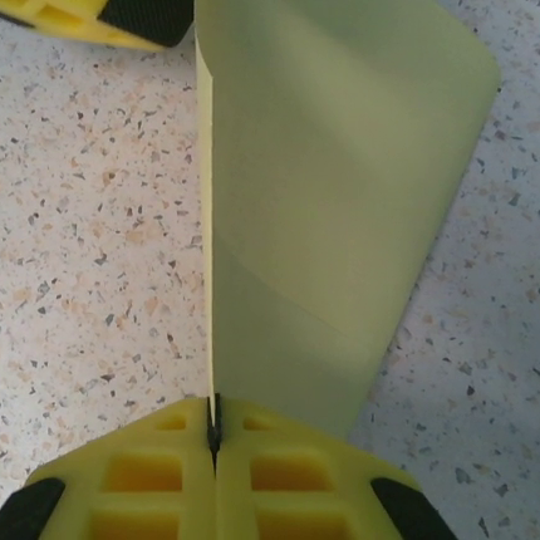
would 4.6cm of forward travel leave the gripper short of the paper at (x=333, y=176)
Answer yes or no.
Yes
Would you say the paper at (x=333, y=176) is left or right of the gripper?
right
How much up or down, in end-effector terms, separates the jaws' aim from the paper at (x=333, y=176)? Use cm. Count down as positive.
-2.7
